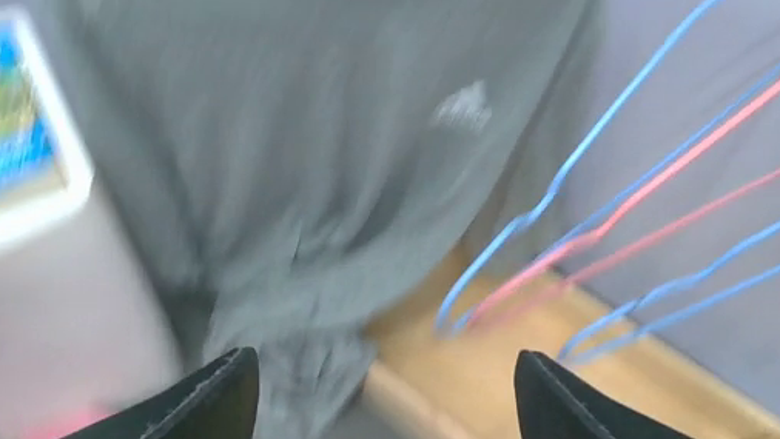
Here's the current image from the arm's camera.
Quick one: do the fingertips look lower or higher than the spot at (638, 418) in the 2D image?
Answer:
higher
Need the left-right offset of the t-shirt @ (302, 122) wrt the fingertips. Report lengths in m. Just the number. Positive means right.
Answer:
-0.08
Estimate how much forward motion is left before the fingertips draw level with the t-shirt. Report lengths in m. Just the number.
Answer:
0.35
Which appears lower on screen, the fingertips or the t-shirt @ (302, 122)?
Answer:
the fingertips
